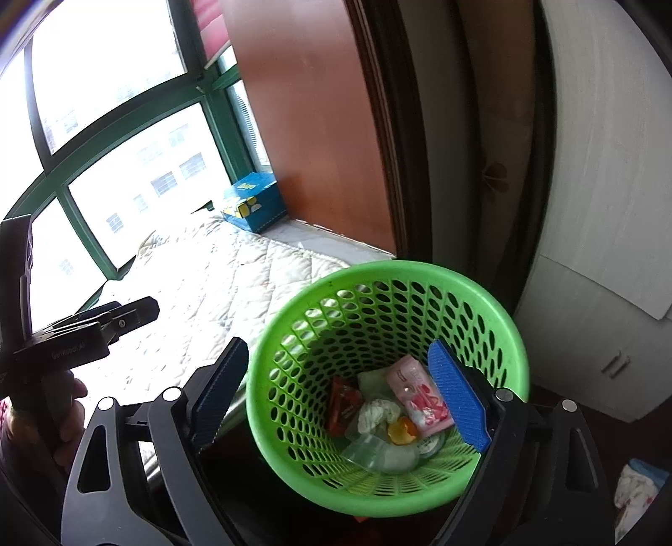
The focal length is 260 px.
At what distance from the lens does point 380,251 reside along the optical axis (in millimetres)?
424

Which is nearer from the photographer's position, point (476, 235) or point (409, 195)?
point (409, 195)

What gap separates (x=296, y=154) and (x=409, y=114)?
0.22 meters

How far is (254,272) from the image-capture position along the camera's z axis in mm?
461

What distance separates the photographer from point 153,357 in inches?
14.12

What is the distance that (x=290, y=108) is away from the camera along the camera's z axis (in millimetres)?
352

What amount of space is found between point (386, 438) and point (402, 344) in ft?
0.49

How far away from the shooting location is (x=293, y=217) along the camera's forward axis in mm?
584

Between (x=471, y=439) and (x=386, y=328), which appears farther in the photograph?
(x=386, y=328)

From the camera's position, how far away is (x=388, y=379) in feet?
1.23

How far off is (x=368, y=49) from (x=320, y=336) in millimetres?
363

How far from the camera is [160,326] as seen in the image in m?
0.42

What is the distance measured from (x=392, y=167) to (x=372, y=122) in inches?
2.56

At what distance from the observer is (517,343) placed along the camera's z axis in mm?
191

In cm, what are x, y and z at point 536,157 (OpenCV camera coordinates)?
(42.8, -24.6, 39.4)

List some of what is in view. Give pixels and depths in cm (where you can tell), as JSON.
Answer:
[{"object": "red wrapper", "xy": [342, 403], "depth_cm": 36.3}, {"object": "green perforated trash basket", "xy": [510, 331], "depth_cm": 20.4}, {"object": "yellow scrap", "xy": [400, 430], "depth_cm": 31.6}, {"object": "clear plastic cup", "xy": [378, 455]}, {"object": "crumpled white tissue", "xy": [375, 413], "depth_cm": 32.0}, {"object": "pink packet", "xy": [420, 395], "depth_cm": 34.0}]

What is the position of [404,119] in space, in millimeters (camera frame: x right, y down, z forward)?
(84, -193, 282)

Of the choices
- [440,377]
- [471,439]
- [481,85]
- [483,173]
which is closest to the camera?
[471,439]
